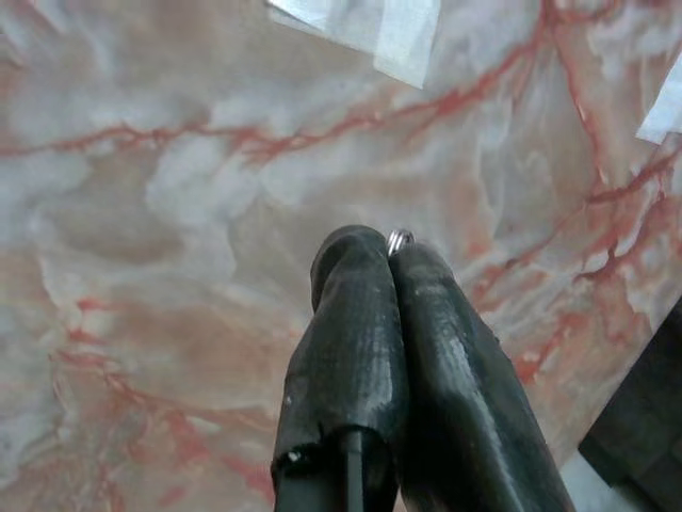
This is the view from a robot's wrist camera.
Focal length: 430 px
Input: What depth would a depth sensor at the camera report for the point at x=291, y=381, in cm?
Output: 6.3
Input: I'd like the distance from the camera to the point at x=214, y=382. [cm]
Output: 31.4
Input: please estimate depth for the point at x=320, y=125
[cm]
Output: 24.8
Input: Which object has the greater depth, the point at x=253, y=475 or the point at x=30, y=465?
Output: point at x=253, y=475
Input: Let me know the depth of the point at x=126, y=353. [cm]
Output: 27.5
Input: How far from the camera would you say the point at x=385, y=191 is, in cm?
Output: 28.8
